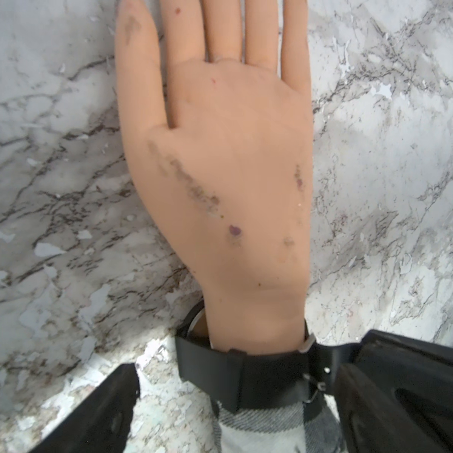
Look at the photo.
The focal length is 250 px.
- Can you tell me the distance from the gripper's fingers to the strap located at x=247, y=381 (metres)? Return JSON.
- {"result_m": 0.013}
